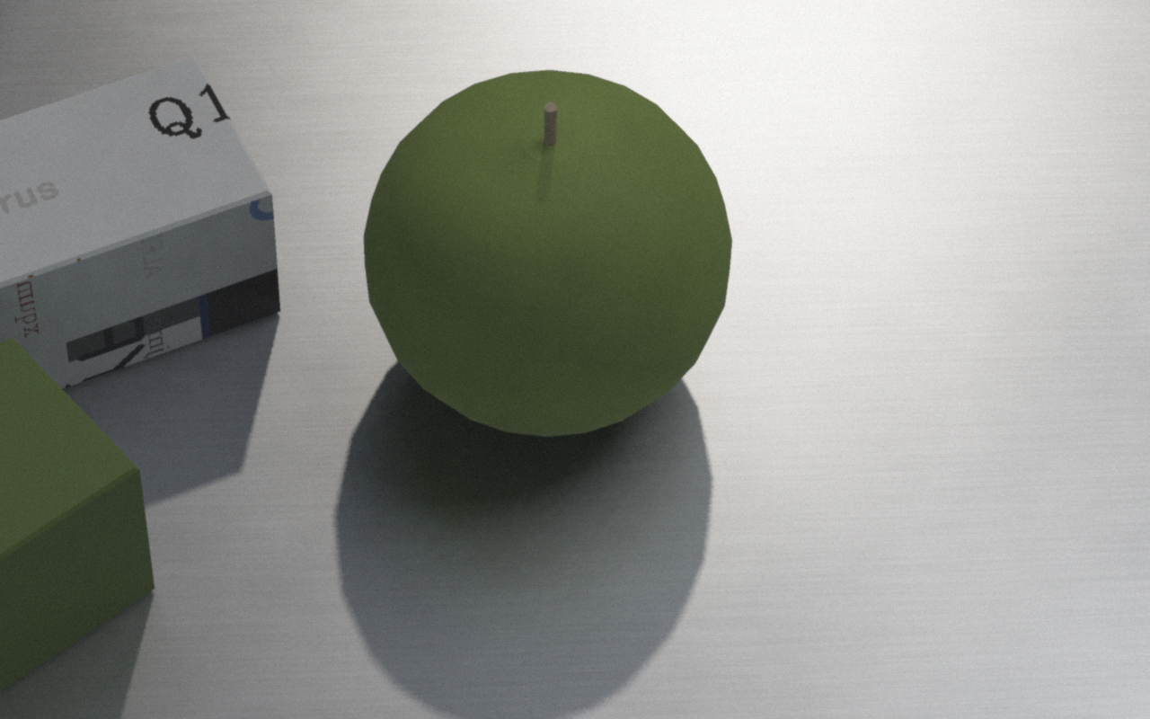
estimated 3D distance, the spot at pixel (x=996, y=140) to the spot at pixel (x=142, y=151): 19 cm
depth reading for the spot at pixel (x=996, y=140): 83 cm
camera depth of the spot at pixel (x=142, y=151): 77 cm
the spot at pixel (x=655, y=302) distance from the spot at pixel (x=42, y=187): 13 cm
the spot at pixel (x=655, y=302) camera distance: 74 cm
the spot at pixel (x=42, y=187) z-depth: 77 cm
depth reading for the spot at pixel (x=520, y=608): 75 cm
